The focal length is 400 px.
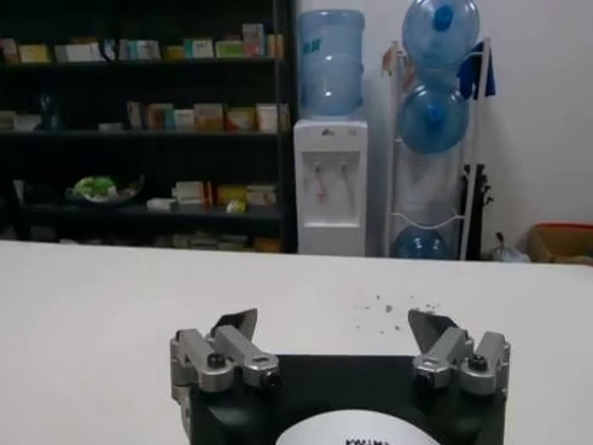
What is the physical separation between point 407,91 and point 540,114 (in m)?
0.663

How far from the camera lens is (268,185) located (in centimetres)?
197.3

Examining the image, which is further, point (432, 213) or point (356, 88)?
point (432, 213)

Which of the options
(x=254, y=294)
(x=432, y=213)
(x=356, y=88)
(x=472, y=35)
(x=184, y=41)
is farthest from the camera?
(x=432, y=213)

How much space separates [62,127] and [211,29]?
875mm

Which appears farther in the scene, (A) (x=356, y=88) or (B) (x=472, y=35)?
(A) (x=356, y=88)

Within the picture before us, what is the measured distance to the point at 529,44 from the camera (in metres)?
1.639

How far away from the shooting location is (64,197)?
2087 millimetres

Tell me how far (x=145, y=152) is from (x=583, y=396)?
2107 millimetres

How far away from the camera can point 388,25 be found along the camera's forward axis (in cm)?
172.5

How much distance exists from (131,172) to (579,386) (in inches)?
85.35

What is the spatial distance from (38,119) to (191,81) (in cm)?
79.7

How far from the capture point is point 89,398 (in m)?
0.411

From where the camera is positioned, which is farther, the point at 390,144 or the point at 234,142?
the point at 234,142

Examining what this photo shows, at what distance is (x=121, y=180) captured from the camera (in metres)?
2.118

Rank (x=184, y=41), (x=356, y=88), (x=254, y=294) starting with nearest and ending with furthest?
(x=254, y=294) → (x=356, y=88) → (x=184, y=41)

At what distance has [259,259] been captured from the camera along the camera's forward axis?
68.3 centimetres

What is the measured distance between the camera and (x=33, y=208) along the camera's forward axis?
6.653 feet

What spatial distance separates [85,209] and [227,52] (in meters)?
1.018

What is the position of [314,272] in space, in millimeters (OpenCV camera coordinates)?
(29, 79, 632)

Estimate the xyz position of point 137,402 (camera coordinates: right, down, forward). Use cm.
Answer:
(-15.9, 17.9, 40.4)

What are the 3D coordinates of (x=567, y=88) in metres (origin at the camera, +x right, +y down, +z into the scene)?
(1.169, -0.576, 1.666)

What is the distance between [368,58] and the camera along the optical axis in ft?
5.857
